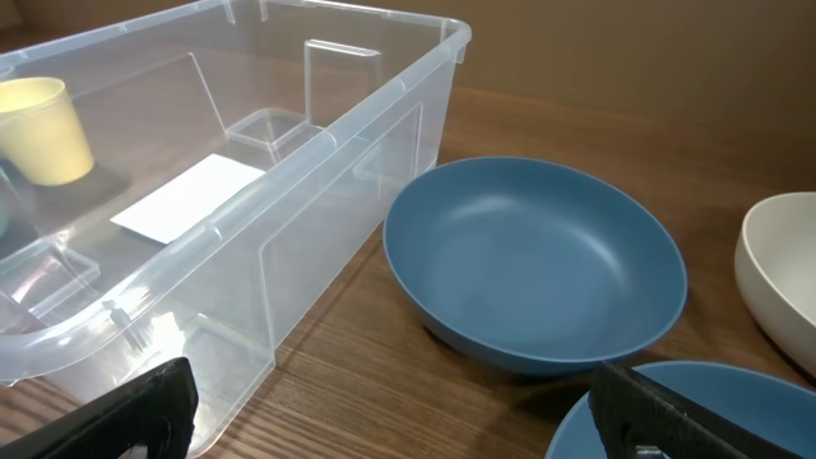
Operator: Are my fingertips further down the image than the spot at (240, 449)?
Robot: no
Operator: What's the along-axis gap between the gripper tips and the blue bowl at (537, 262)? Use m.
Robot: 0.221 meters
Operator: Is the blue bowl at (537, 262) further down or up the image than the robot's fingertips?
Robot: up
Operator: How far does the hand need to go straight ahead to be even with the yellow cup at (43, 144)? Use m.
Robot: 0.241 meters
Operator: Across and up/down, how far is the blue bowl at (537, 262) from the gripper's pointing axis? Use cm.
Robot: 10.6 centimeters right; 9.2 centimeters down
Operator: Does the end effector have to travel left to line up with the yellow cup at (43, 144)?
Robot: yes
